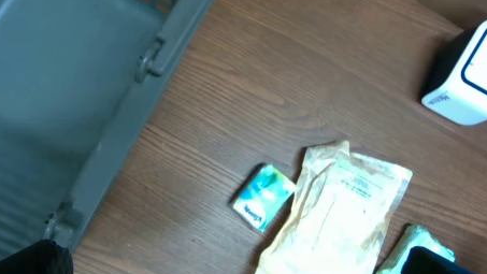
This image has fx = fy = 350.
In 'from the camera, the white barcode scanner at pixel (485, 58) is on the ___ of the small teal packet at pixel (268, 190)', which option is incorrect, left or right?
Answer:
Left.
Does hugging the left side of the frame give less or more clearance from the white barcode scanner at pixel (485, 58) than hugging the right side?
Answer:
More.
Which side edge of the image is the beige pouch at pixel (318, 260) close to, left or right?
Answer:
Right.
